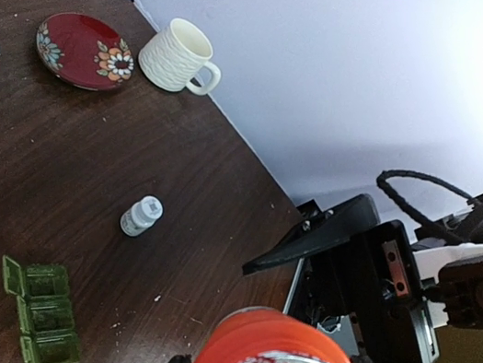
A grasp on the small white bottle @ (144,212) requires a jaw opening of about 1.1 inches.
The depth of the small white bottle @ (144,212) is 11.6 inches.
